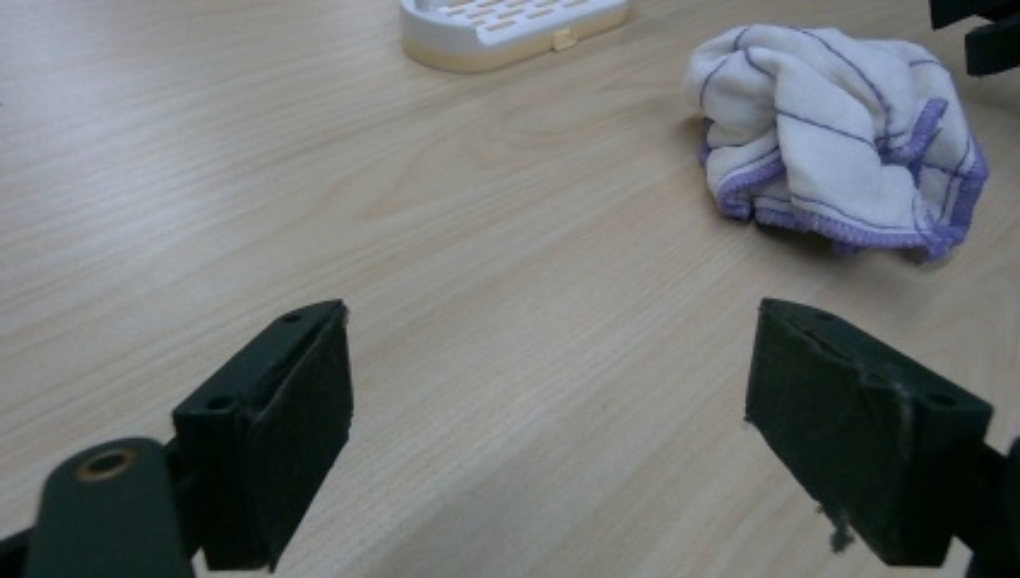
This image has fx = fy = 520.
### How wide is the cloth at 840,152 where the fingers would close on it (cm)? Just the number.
7.7

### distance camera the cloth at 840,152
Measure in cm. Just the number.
19.5

